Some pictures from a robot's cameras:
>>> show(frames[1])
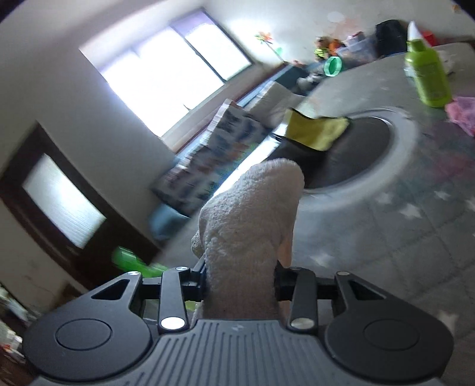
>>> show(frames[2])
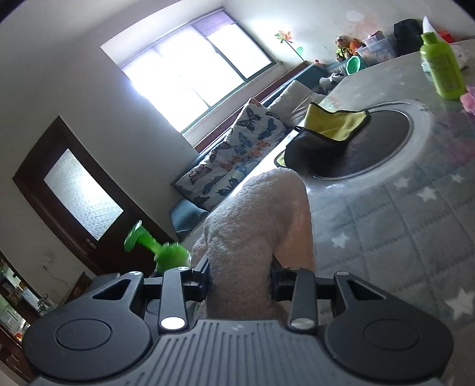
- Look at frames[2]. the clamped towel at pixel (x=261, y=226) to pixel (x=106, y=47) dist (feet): 9
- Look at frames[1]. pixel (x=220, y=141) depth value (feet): 6
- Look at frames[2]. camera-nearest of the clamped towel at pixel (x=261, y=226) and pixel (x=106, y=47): clamped towel at pixel (x=261, y=226)
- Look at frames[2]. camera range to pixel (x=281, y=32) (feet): 7
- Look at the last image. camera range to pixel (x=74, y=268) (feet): 6
